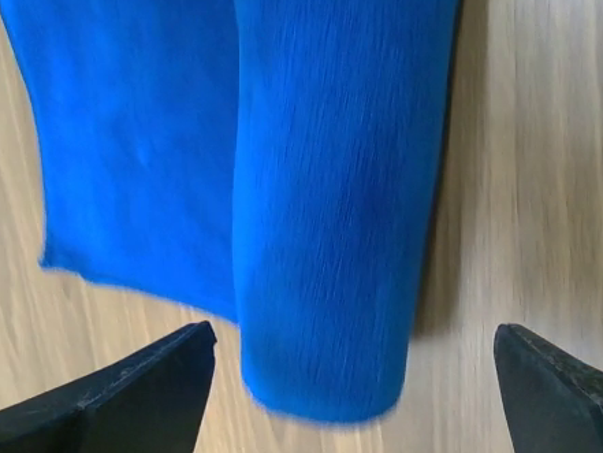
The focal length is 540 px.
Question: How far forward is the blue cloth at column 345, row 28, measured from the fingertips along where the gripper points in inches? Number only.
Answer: 2.3

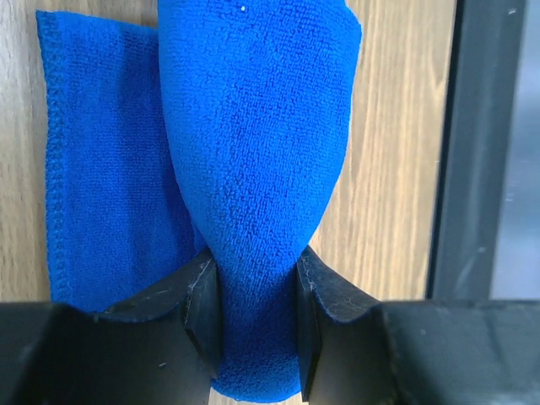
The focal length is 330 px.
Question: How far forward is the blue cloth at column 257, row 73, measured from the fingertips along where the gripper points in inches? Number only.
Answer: 0.7

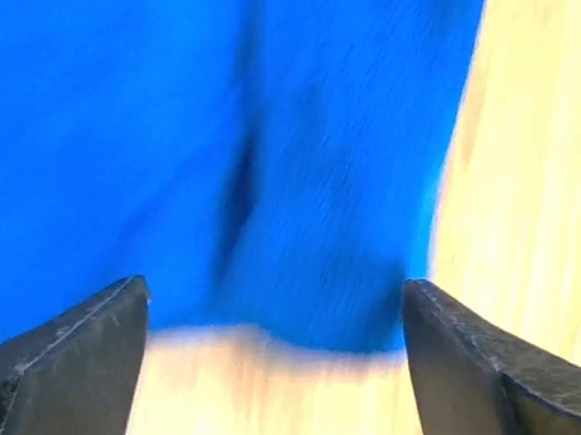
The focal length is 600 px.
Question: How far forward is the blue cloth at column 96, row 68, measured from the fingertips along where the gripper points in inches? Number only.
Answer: 2.2

